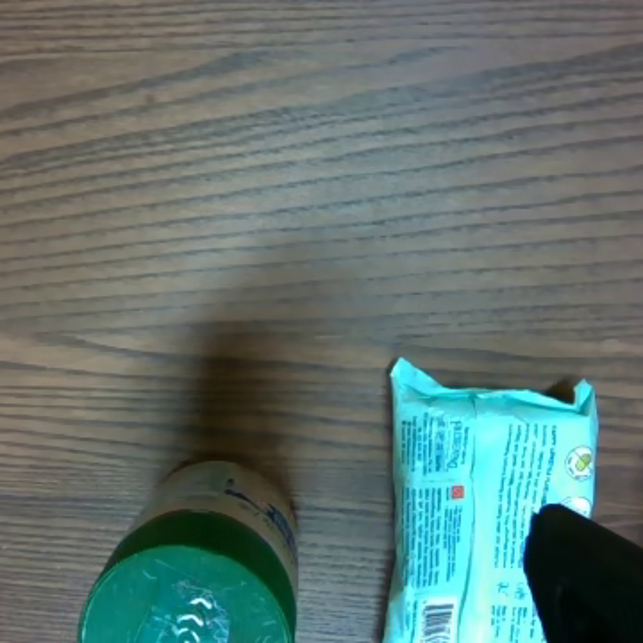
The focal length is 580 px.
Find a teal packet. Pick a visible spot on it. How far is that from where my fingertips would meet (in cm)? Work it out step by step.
Where the fingertips would meet: at (250, 531), depth ≈ 9.5 cm
Teal packet: at (493, 447), depth ≈ 21.6 cm
Ahead = object depth − fingertip depth = 21.6 − 9.5 = 12.1 cm
Right of the fingertips ≈ 9.1 cm
Down from the fingertips ≈ 1.3 cm
Straight-line distance = √(ahead² + right² + down²) = √(12.1² + 9.1² + 1.3²) = 15.2 cm
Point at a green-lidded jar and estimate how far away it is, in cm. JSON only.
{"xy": [195, 586], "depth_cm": 16.3}
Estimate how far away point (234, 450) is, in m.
0.251
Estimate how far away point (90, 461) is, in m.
0.257
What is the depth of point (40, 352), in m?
0.256
